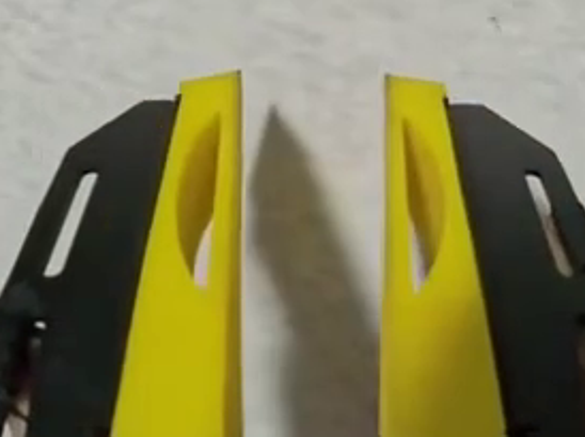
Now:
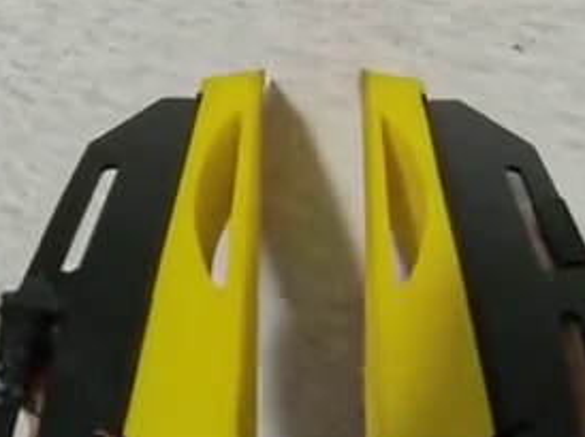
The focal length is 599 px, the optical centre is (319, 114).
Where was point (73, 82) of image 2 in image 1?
[93, 63]
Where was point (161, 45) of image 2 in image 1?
[175, 29]
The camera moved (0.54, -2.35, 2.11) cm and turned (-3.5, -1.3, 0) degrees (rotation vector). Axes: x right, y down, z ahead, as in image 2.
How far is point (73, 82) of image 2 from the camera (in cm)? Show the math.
Match in image 1: (93, 63)
Lens distortion: too large to triangulate
Depth by eye ≈ 21.6 cm
